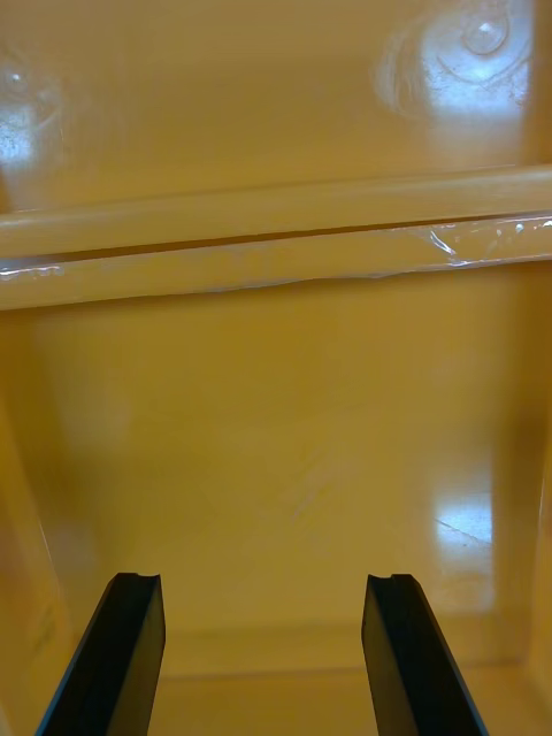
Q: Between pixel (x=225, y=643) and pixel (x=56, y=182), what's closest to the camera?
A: pixel (x=56, y=182)
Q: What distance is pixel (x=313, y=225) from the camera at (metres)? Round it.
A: roughly 0.16 m
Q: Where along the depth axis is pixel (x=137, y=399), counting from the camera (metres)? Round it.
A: roughly 0.25 m
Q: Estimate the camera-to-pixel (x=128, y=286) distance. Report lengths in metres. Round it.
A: roughly 0.17 m
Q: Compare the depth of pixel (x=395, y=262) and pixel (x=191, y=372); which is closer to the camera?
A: pixel (x=395, y=262)
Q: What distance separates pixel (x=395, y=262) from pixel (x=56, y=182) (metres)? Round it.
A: roughly 0.16 m
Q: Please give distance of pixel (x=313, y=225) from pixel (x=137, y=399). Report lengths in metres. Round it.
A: roughly 0.14 m
